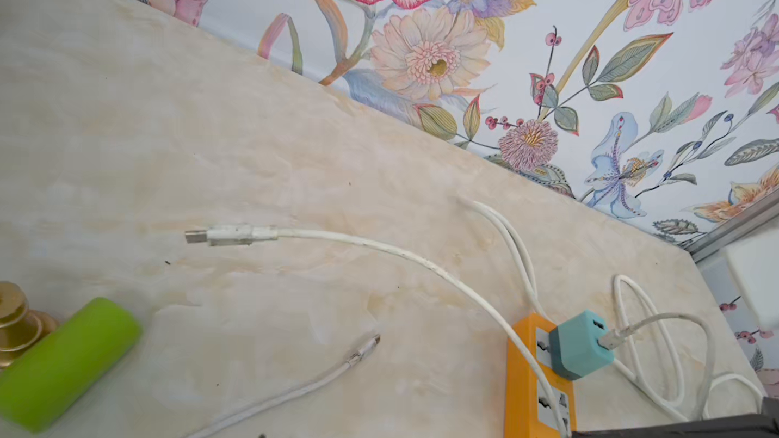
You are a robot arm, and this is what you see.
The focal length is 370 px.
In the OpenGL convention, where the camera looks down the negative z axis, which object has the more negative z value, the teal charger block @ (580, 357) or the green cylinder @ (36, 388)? the teal charger block
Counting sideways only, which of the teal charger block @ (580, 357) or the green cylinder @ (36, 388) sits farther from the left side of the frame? the teal charger block
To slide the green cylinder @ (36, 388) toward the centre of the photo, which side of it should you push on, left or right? left
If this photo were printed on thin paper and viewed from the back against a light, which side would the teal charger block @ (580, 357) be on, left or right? left
